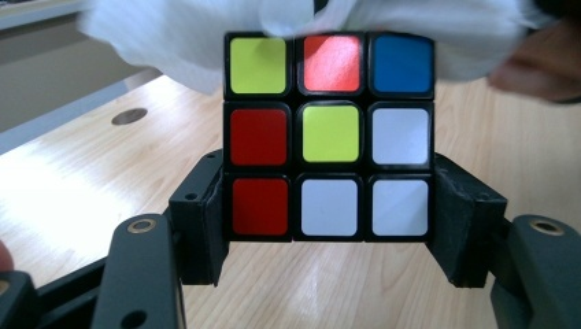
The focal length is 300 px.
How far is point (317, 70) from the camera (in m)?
0.08
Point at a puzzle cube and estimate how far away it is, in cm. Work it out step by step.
Pixel: (330, 136)
Edge pixels: (224, 136), (432, 136)
Size in the image = 432 − 224 = 208 px
Real size ≈ 5.8 cm
Depth = focal length × real size ÷ size in the image = 300 × 5.8 ÷ 208 = 8.4 cm
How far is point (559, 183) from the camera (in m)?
0.23
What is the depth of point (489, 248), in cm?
7.0
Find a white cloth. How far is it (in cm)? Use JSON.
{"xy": [439, 26], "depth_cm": 7.7}
